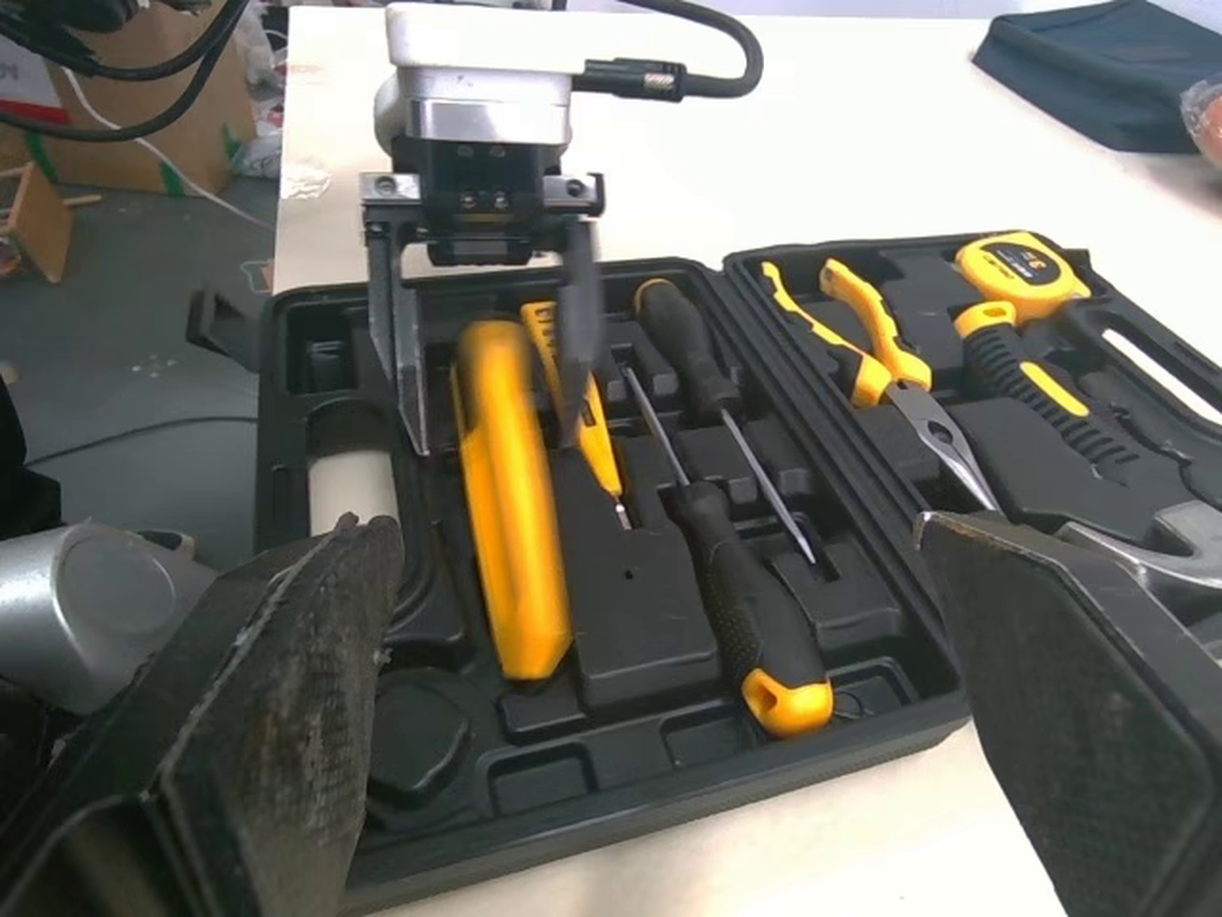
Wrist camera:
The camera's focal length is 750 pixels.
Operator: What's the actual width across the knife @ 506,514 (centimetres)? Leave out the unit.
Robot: 2.6
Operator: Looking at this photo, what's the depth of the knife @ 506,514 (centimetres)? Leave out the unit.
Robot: 21.1
